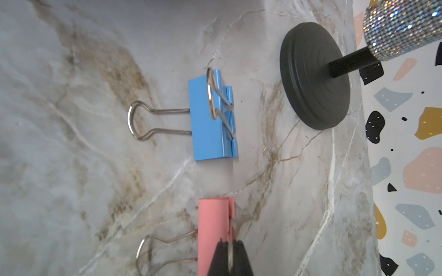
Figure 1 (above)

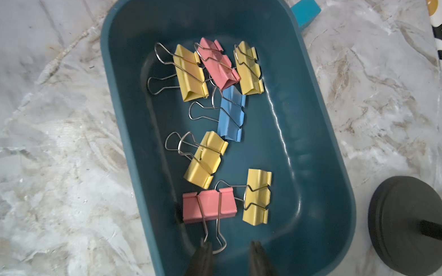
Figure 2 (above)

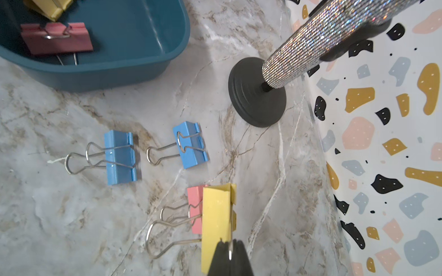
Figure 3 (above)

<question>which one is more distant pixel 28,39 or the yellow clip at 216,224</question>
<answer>pixel 28,39</answer>
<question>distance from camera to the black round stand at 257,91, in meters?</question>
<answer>0.301</answer>
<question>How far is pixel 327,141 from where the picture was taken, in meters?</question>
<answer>0.400</answer>
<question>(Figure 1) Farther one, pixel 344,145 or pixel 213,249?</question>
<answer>pixel 344,145</answer>
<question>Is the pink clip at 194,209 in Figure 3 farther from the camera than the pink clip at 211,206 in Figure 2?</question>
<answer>yes</answer>
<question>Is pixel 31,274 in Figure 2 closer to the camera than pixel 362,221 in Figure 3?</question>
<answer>yes</answer>
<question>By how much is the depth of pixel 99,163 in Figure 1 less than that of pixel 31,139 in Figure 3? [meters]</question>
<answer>0.084</answer>
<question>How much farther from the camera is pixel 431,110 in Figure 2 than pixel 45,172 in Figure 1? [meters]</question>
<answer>0.180</answer>
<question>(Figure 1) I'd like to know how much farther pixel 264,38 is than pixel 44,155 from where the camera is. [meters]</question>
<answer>0.093</answer>
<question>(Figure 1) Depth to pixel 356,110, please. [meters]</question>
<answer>0.269</answer>
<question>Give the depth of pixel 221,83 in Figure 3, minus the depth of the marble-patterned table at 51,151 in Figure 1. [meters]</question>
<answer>0.203</answer>
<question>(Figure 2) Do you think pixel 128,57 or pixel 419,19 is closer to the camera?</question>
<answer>pixel 128,57</answer>
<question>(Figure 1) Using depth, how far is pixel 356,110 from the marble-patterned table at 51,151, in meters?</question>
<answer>0.331</answer>
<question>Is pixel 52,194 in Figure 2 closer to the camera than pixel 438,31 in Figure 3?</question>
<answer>yes</answer>
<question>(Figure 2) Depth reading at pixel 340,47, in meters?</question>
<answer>0.260</answer>
